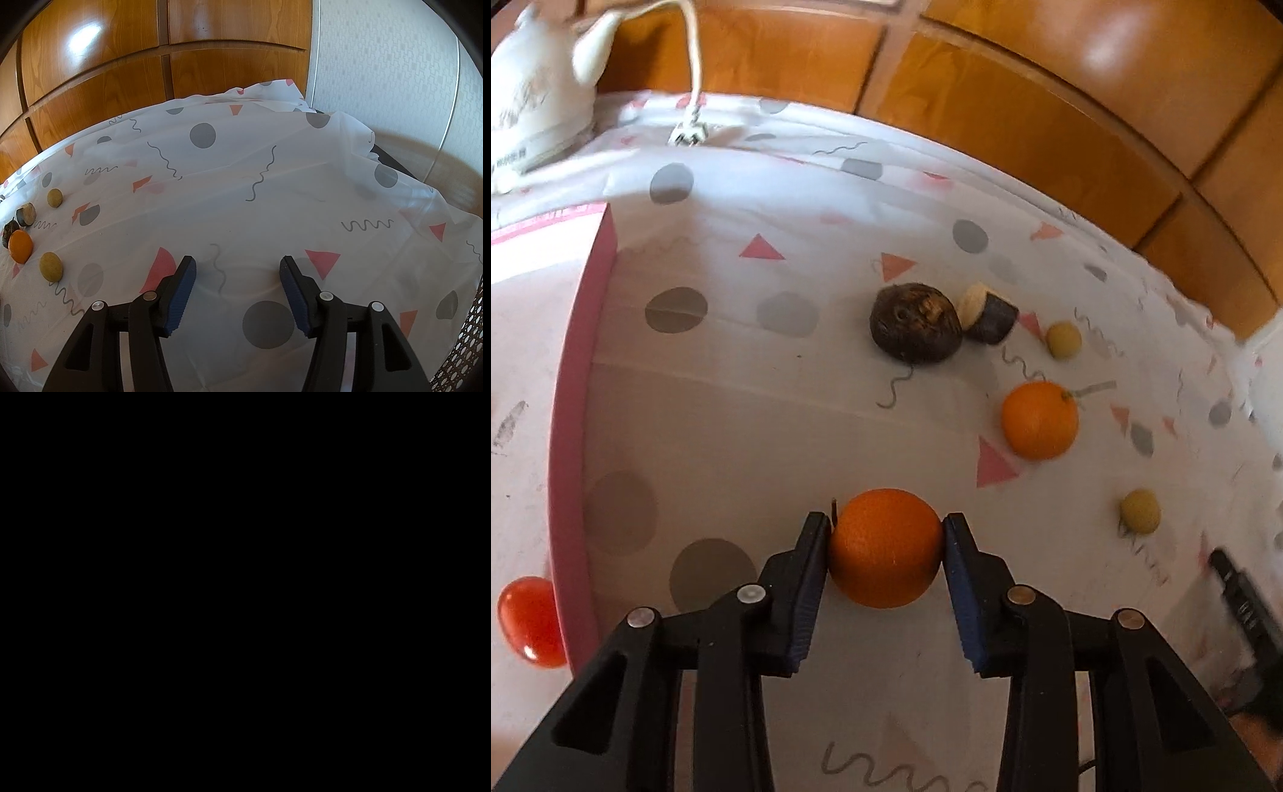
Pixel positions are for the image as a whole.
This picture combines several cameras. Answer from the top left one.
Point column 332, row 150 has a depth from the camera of 19 centimeters.
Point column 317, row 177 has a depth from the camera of 19 centimeters.
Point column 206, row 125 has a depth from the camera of 19 centimeters.
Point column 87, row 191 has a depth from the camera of 18 centimeters.
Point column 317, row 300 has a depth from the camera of 7 centimeters.
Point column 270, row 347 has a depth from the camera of 8 centimeters.
